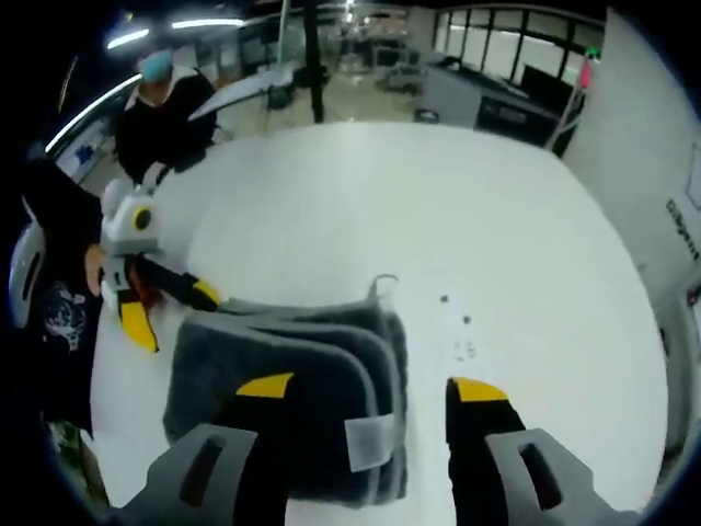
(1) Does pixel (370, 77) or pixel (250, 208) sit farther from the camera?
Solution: pixel (370, 77)
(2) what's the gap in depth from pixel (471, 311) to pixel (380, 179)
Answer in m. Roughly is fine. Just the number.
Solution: 0.11
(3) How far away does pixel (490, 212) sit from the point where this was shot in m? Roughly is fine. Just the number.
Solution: 0.32
